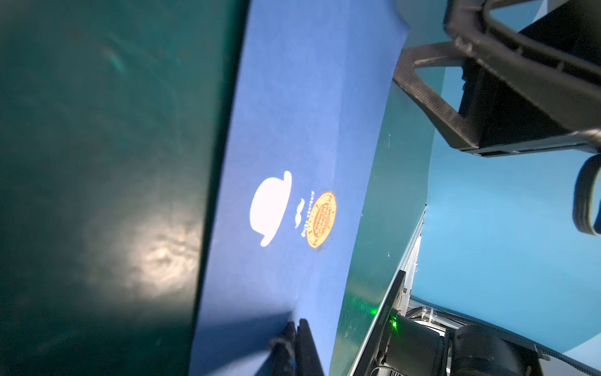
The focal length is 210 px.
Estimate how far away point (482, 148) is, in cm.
14.5
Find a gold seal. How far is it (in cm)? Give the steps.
Location: (321, 219)
Opposite edges: (314, 247), (329, 191)
Apparent size = √((329 - 314)² + (247 - 191)²) = 58 px
Physical size ≈ 2.5 cm
Distance = focal length × physical size / apparent size = 210 × 2.5 / 58 = 9.1 cm
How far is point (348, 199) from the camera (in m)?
0.11
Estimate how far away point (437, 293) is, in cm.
59.9
